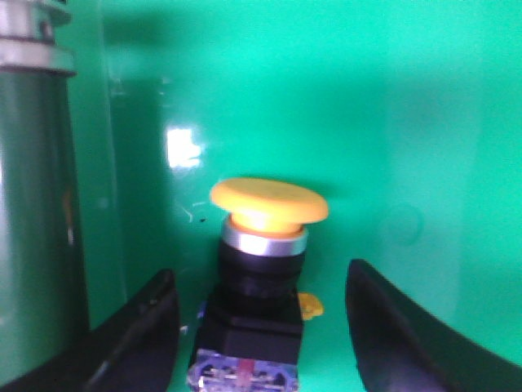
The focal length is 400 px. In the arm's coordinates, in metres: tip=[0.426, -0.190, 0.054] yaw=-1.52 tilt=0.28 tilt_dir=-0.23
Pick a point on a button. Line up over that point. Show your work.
Button: at (269, 203)
Spot straight below the gripper: (266, 288)
Offset right in the picture ≈ 0.001 m
Offset up in the picture ≈ 0.027 m
Picture right, in the arm's axes = (cos(yaw), sin(yaw)) = (cos(-1.52), sin(-1.52)) = (0.051, -0.999)
Picture up, in the arm's axes = (-sin(yaw), cos(yaw)) = (0.999, 0.051)
Move = offset right × picture right + offset up × picture up = 0.001 × (0.051, -0.999) + 0.027 × (0.999, 0.051) = (0.027, 0.000) m
Goal = tip + move = (0.426, -0.190) + (0.027, 0.000) = (0.453, -0.190) m
Distance to move = √(0.027² + 0.000²) = 0.027 m
Already lined up (within 0.02 m)? 0.027 ≥ 0.02, so no
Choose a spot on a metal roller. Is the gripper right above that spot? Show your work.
Metal roller: at (33, 205)
Spot straight below the gripper: (266, 288)
Offset right in the picture ≈ -0.051 m
Offset up in the picture ≈ 0.033 m
Picture right, in the arm's axes = (cos(yaw), sin(yaw)) = (cos(-1.52), sin(-1.52)) = (0.051, -0.999)
Picture up, in the arm's axes = (-sin(yaw), cos(yaw)) = (0.999, 0.051)
Move = offset right × picture right + offset up × picture up = -0.051 × (0.051, -0.999) + 0.033 × (0.999, 0.051) = (0.030, 0.053) m
Goal = tip + move = (0.426, -0.190) + (0.030, 0.053) = (0.456, -0.137) m
Distance to move = √(0.030² + 0.053²) = 0.061 m
Lined up (within 0.02 m)? 0.061 ≥ 0.02, so no
